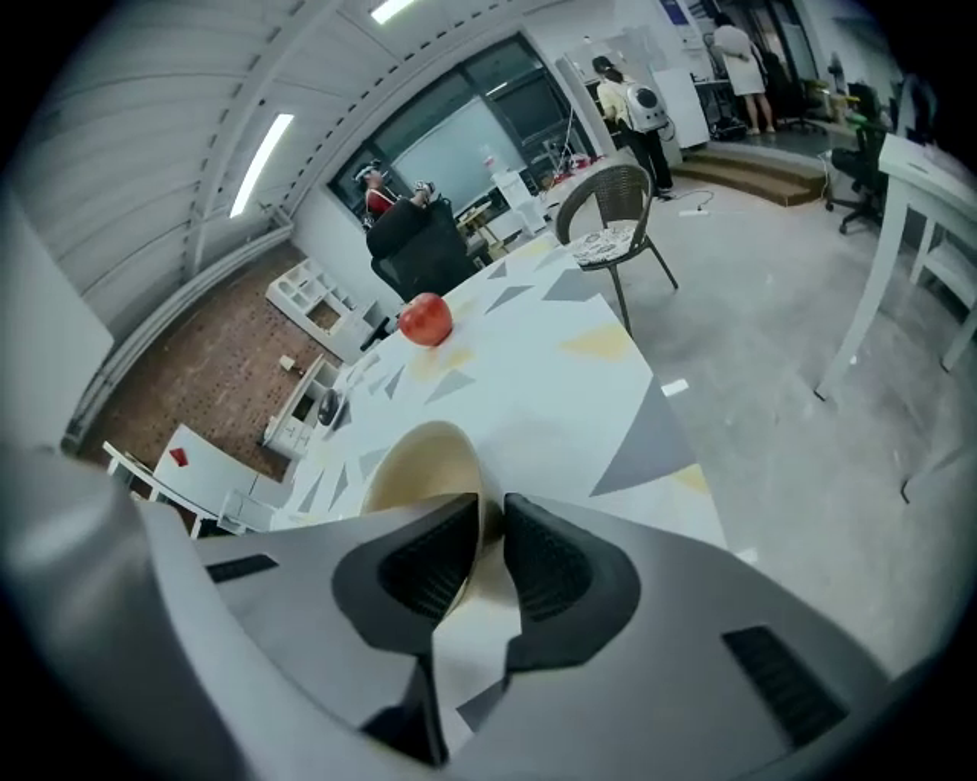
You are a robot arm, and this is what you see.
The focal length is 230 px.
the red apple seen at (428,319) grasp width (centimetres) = 7.6
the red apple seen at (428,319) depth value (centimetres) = 31.1
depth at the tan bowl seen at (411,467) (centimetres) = 15.0
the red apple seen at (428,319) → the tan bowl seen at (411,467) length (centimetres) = 22.0
